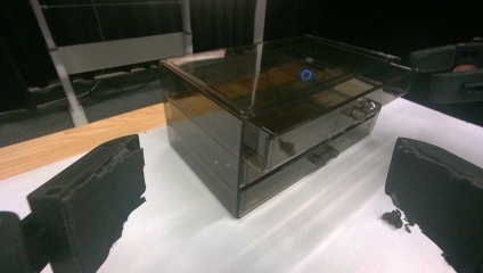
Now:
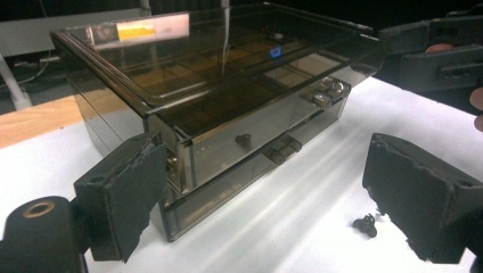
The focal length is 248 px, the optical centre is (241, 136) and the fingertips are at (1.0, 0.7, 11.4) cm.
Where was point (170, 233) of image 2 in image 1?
[238, 211]
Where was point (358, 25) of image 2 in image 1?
[388, 55]
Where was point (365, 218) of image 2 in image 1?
[392, 213]
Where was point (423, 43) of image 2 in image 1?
[450, 64]
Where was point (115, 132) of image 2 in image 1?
[207, 133]
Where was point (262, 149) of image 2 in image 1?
[306, 153]
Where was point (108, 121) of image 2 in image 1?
[201, 125]
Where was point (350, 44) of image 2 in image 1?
[382, 71]
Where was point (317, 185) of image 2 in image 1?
[351, 186]
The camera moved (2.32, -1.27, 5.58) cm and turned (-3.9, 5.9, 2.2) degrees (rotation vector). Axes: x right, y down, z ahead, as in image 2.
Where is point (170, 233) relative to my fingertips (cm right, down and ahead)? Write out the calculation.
In image 1: (238, 211)
Lens distortion: small
Corrected for the turn = (238, 211) rotated by (3.9, -5.9, -2.2) degrees = (215, 194)
Parallax in x = 215 − 170 = 45 px
Pixels from centre = 215 − 241 = -26 px
Depth = (focal length × move right − pixels from centre × move ahead) / parallax = (248 × 2.32 − (-26) × 5.58) / 45 = (575.36 − (-145.08)) / 45 = 720.44 / 45 = 16.0 cm
Right of the camera = (x − centre x) × depth / focal length = (170 − 241) × 16.0 / 248 = -4.6 cm
Down from the camera = (y − centre y) × depth / focal length = (233 − 136) × 16.0 / 248 = 6.3 cm
Offset = (right, down, depth) − fingertips = (-4.6, 6.3, 16.0) − (1.0, 0.7, 11.4) = (-5.6, 5.6, 4.6) cm
Between the fingers? no
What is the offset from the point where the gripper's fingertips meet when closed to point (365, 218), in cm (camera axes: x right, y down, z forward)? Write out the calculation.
In image 1: (392, 213)
Lens distortion: small
Corrected for the turn = (392, 213) rotated by (3.9, -5.9, -2.2) degrees = (359, 186)
Parallax in y = 186 − 218 = -32 px
Pixels from centre = 186 − 136 = 50 px
Depth = (focal length × move down − pixels from centre × move ahead) / parallax = (248 × (-1.27) − 50 × 5.58) / (-32) = (-314.96 − 279) / (-32) = -593.96 / (-32) = 18.6 cm
Right of the camera = (x − centre x) × depth / focal length = (365 − 241) × 18.6 / 248 = 9.3 cm
Down from the camera = (y − centre y) × depth / focal length = (218 − 136) × 18.6 / 248 = 6.2 cm
Offset = (right, down, depth) − fingertips = (9.3, 6.2, 18.6) − (1.0, 0.7, 11.4) = (8.3, 5.5, 7.2) cm
Between the fingers? no
